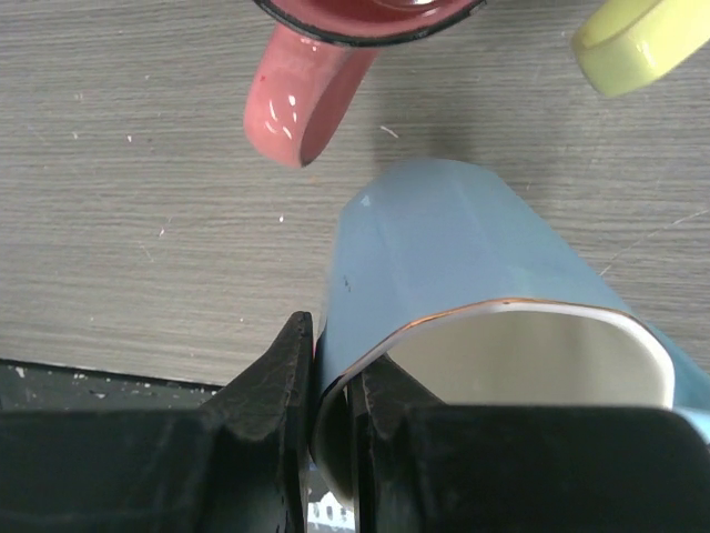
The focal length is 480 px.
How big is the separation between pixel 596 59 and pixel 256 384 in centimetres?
11.6

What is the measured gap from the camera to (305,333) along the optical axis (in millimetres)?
125

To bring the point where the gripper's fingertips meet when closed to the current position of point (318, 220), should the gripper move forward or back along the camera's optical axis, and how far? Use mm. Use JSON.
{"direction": "forward", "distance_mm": 114}

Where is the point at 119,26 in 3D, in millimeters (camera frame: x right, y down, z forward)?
(-118, -120, 235)

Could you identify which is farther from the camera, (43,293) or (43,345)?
(43,345)

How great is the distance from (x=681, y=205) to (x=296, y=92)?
195 mm

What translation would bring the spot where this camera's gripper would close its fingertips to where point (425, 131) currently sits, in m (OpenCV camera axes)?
(0.041, -0.084, 0.083)

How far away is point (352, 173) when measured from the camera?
0.814ft

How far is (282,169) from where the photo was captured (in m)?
0.254

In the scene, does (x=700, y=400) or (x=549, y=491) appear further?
(x=700, y=400)

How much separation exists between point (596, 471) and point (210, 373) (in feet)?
1.082

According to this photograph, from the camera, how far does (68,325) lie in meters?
0.339

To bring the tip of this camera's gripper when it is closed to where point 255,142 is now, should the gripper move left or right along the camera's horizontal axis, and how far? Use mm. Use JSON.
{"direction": "left", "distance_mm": 22}

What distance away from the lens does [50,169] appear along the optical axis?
281 mm

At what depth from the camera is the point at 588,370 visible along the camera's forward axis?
5.20 inches

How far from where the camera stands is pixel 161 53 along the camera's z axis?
9.35 inches

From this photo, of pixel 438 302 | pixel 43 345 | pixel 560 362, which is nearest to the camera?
pixel 438 302

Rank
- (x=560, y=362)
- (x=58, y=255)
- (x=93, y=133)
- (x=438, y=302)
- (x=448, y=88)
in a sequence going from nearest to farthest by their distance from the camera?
1. (x=438, y=302)
2. (x=560, y=362)
3. (x=448, y=88)
4. (x=93, y=133)
5. (x=58, y=255)

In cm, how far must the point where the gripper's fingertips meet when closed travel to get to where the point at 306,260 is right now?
13.2

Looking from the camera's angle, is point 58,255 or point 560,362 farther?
point 58,255

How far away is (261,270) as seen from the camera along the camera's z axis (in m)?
0.285

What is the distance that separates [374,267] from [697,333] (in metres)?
0.227

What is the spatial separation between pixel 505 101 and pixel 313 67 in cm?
12.8

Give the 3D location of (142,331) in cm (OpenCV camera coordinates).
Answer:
(-14.7, 4.5, 32.7)

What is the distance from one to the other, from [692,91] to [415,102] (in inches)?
4.55

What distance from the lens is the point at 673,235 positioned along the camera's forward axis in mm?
232

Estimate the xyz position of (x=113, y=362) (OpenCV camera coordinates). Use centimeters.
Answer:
(-17.8, 7.1, 34.7)
